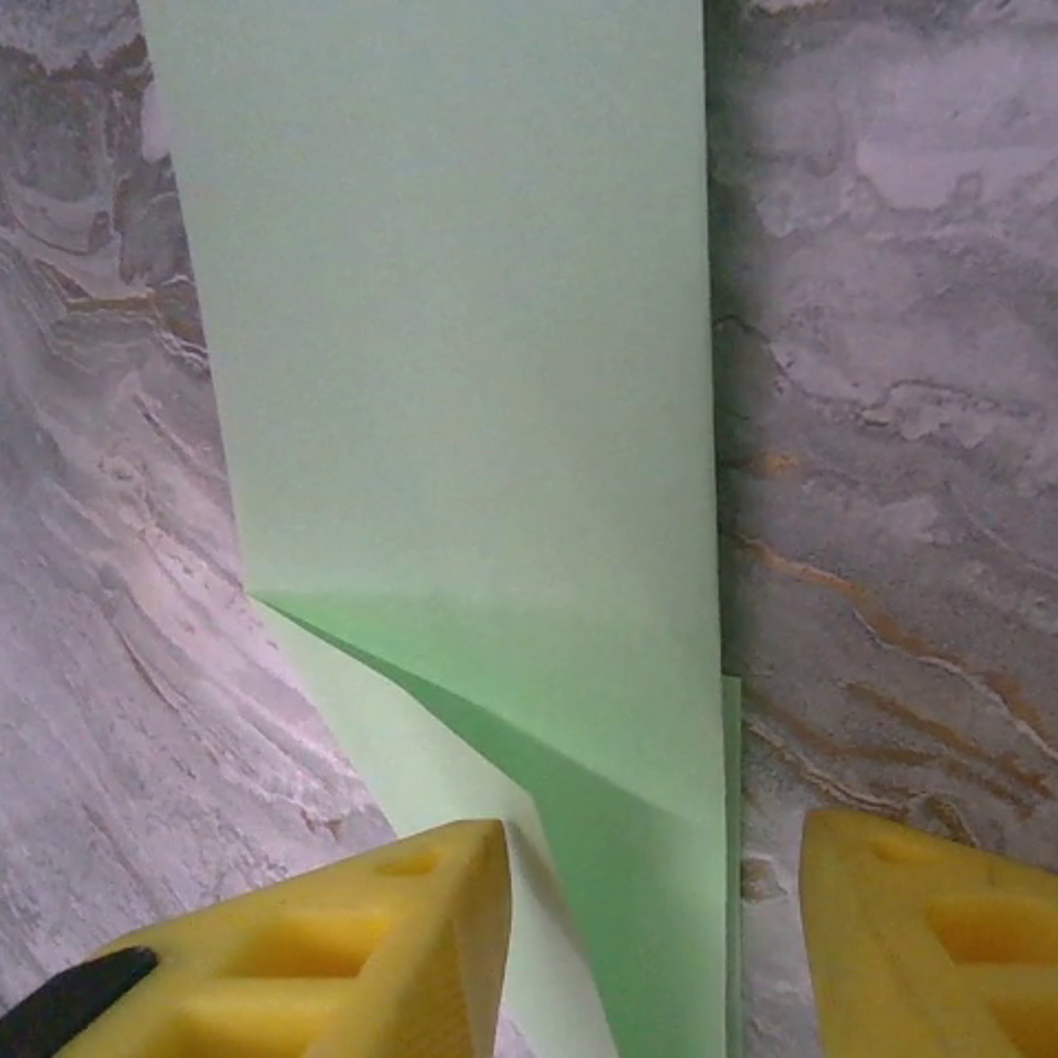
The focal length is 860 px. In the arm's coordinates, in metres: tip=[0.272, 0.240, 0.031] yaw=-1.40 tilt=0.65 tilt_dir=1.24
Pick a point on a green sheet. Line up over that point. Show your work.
Green sheet: pixel (446, 199)
Where the gripper would land: (721, 803)
Gap right in the image ≈ -0.040 m
Gap up in the image ≈ 0.076 m
Image right, in the arm's axes = (cos(yaw), sin(yaw)) = (cos(-1.40), sin(-1.40)) = (0.170, -0.985)
Image up, in the arm's axes = (-sin(yaw), cos(yaw)) = (0.985, 0.170)
Move = gap right × image right + gap up × image up = -0.040 × (0.170, -0.985) + 0.076 × (0.985, 0.170) = (0.068, 0.052) m
Target = tip + move = (0.272, 0.240) + (0.068, 0.052) = (0.340, 0.292) m
Distance to move = √(0.068² + 0.052²) = 0.086 m
Lined up before the move (within 0.02 m)? 0.086 ≥ 0.02, so no
